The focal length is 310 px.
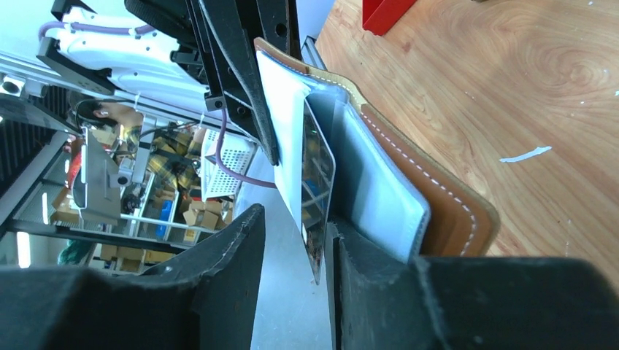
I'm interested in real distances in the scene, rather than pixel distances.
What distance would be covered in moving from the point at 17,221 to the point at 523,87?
4.86 m

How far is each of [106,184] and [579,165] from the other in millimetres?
908

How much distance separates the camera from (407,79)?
0.35 metres

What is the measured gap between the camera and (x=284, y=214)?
0.60 m

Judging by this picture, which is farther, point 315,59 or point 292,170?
point 315,59

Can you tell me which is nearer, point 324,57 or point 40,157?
point 324,57

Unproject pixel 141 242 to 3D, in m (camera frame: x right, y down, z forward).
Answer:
(-2.205, 0.930, 4.177)

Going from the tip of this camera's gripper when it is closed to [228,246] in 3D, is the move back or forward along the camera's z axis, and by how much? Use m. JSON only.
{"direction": "back", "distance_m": 0.057}

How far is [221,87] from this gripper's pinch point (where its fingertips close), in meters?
0.12

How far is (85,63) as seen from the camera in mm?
421

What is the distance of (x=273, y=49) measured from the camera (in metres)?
0.15

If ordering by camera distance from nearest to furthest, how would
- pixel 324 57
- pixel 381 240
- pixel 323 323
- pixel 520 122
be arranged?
pixel 381 240 → pixel 520 122 → pixel 323 323 → pixel 324 57

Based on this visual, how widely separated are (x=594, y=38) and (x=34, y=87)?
948 mm

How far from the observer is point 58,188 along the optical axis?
409.6 centimetres

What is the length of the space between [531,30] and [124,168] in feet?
3.03

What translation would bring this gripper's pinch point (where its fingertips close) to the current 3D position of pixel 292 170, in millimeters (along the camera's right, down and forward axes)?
(-1, -20, 15)

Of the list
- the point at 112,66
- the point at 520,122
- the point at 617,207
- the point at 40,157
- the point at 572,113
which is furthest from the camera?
the point at 40,157

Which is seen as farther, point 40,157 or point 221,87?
point 40,157

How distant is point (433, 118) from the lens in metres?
0.30

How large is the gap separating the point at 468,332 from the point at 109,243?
4910 millimetres

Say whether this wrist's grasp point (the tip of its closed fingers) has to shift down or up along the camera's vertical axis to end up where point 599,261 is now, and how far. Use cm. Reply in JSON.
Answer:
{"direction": "down", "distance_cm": 2.8}

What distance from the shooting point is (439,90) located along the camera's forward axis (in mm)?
300

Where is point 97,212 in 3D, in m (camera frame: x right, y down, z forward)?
(-0.485, 0.091, 0.721)

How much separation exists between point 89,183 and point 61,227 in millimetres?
3817

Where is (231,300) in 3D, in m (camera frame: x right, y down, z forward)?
(-0.020, 0.035, 0.085)

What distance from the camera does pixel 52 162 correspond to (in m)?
4.29

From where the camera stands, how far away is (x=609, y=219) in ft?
0.54
